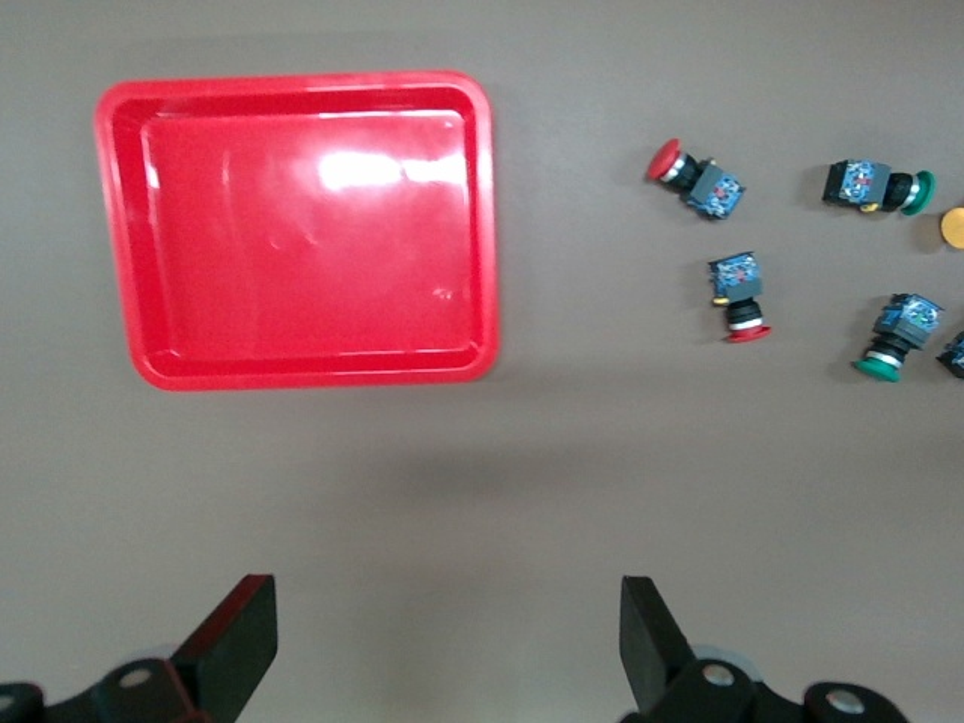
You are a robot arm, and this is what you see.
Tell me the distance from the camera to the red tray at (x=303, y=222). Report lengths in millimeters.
527 millimetres

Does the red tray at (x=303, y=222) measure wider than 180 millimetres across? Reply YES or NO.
YES

